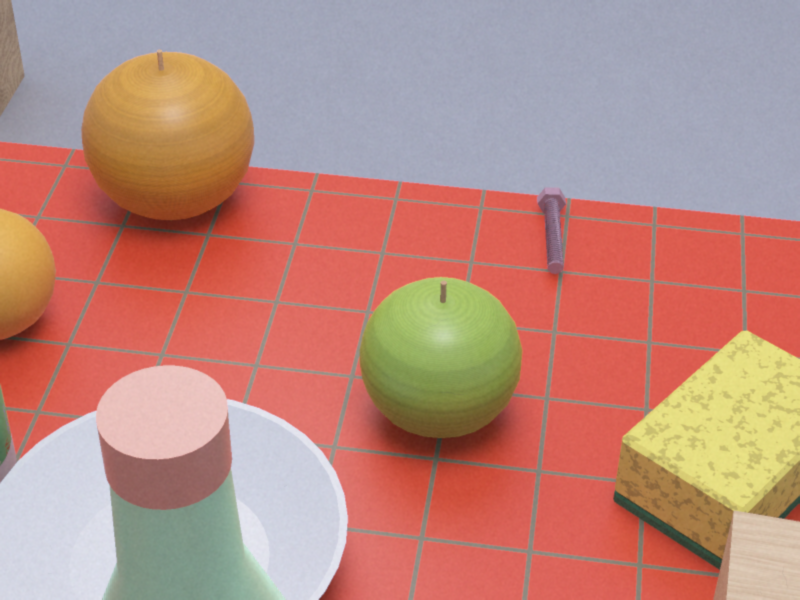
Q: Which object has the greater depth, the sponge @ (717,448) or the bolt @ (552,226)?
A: the bolt
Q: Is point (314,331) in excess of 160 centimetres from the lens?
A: no
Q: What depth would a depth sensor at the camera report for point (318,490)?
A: 61.6 centimetres
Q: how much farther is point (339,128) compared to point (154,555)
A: 202.9 centimetres
